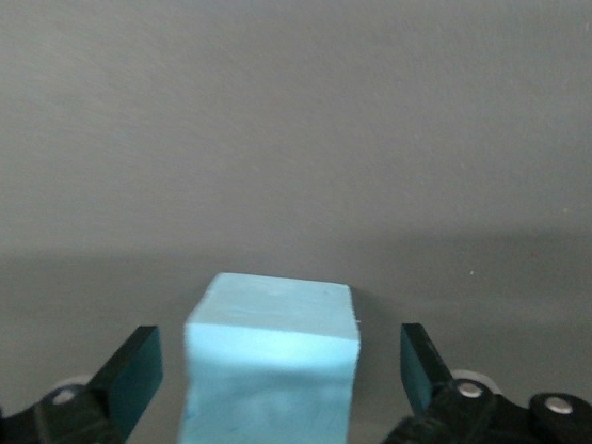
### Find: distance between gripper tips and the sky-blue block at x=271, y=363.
roughly 1.9 cm

